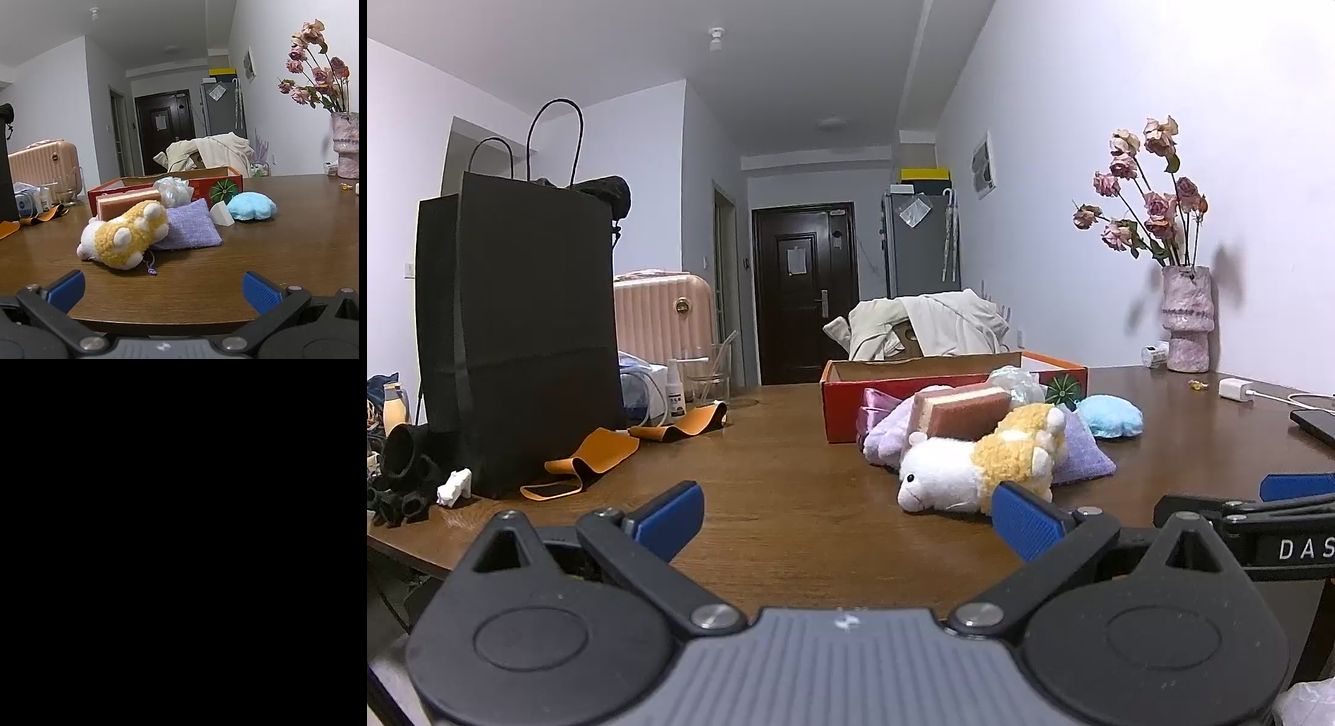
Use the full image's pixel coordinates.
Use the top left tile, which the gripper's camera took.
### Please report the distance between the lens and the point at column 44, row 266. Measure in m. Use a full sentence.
From the viewpoint of this photo, the point at column 44, row 266 is 0.301 m away.

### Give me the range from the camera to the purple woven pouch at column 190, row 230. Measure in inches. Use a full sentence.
The purple woven pouch at column 190, row 230 lies at roughly 12.8 in from the camera.

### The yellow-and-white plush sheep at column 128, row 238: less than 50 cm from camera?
Yes

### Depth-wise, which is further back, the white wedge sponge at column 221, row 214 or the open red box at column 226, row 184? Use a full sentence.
Comparing the white wedge sponge at column 221, row 214 with the open red box at column 226, row 184, the object at greater depth is the open red box.

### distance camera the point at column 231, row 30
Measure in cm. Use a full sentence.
The distance from the camera to the point at column 231, row 30 is 290.6 cm.

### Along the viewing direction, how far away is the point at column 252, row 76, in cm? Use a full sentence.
From the lens, the point at column 252, row 76 is about 236.1 cm away.

